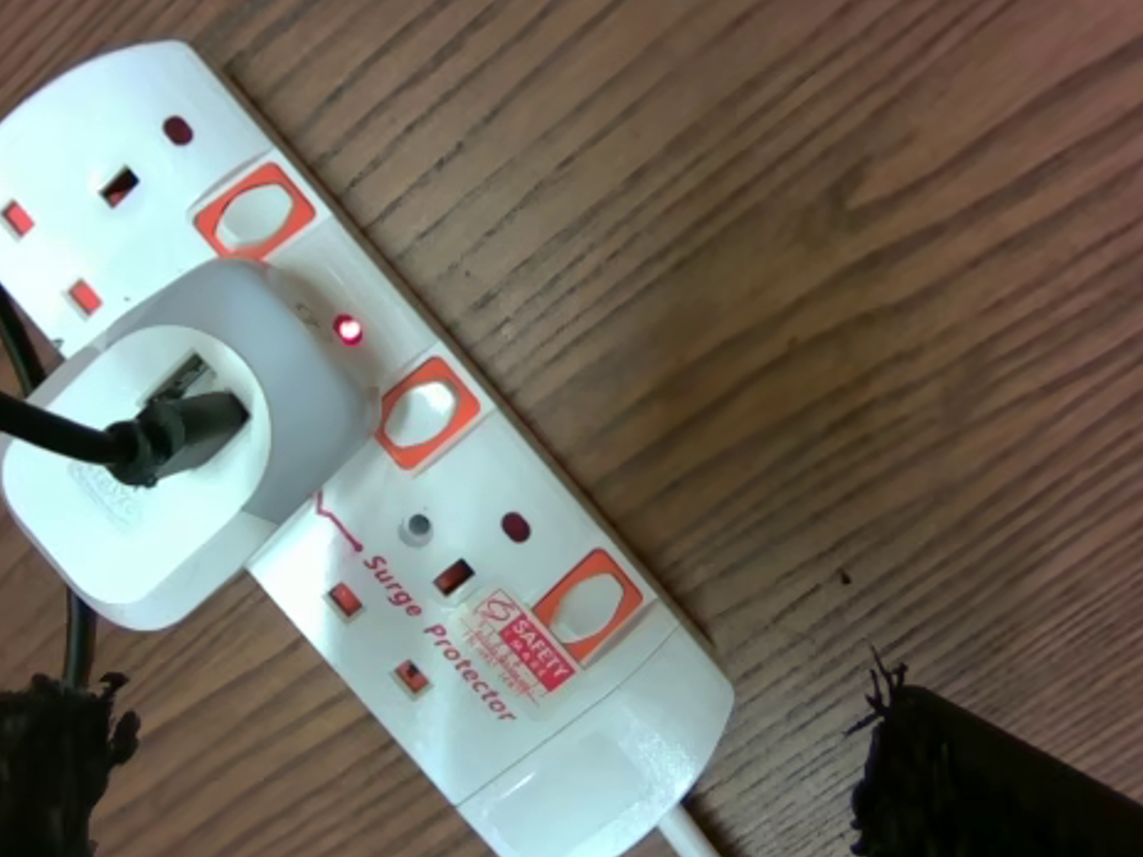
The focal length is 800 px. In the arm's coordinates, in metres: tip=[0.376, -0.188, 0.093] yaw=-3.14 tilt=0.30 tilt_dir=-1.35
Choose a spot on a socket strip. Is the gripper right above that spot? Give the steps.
Socket strip: at (501, 607)
Where the gripper would land: (518, 549)
Offset right in the image ~ -0.004 m
Offset up in the image ~ -0.012 m
Image right, in the arm's axes = (cos(yaw), sin(yaw)) = (cos(-3.14), sin(-3.14)) = (-1.000, -0.002)
Image up, in the arm's axes = (-sin(yaw), cos(yaw)) = (0.002, -1.000)
Move = offset right * image right + offset up * image up = -0.004 * (-1.000, -0.002) + (-0.012) * (0.002, -1.000) = (0.004, 0.012) m
Goal = tip + move = (0.376, -0.188) + (0.004, 0.012) = (0.380, -0.176) m
Length of the move = sqrt(0.004**2 + 0.012**2) = 0.013 m
Lined up (within 0.02 m)? 0.013 < 0.02, so yes
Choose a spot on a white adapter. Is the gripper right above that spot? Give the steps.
White adapter: at (156, 547)
Where the gripper would land: (518, 549)
Offset right in the image ~ -0.063 m
Offset up in the image ~ 0.008 m
Image right, in the arm's axes = (cos(yaw), sin(yaw)) = (cos(-3.14), sin(-3.14)) = (-1.000, -0.002)
Image up, in the arm's axes = (-sin(yaw), cos(yaw)) = (0.002, -1.000)
Move = offset right * image right + offset up * image up = -0.063 * (-1.000, -0.002) + 0.008 * (0.002, -1.000) = (0.063, -0.008) m
Goal = tip + move = (0.376, -0.188) + (0.063, -0.008) = (0.439, -0.196) m
Length of the move = sqrt(0.063**2 + (-0.008)**2) = 0.064 m
Lined up (within 0.02 m)? 0.064 >= 0.02, so no
